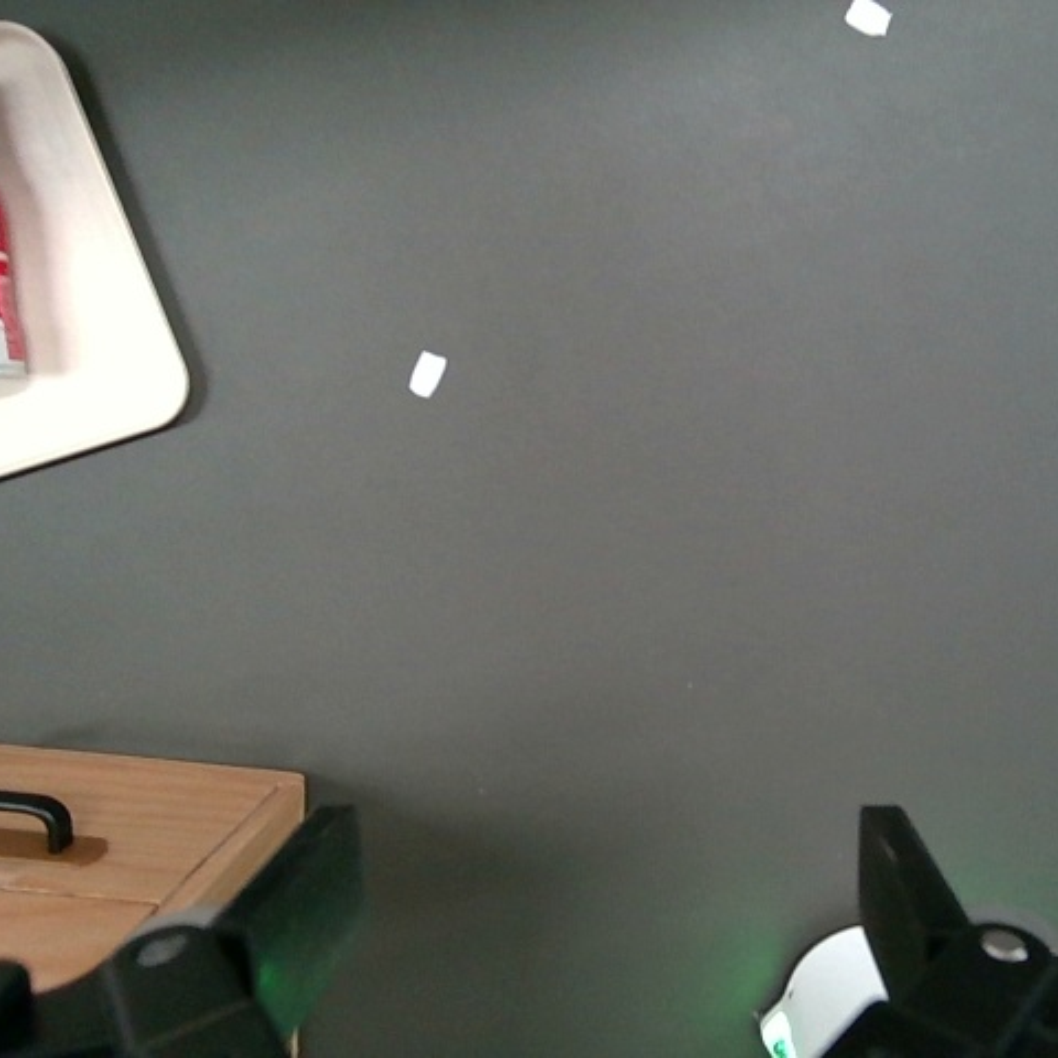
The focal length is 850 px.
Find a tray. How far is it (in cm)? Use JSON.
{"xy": [106, 380], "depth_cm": 58.4}
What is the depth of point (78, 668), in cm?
62.3
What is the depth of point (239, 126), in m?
0.559
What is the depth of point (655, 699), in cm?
63.2
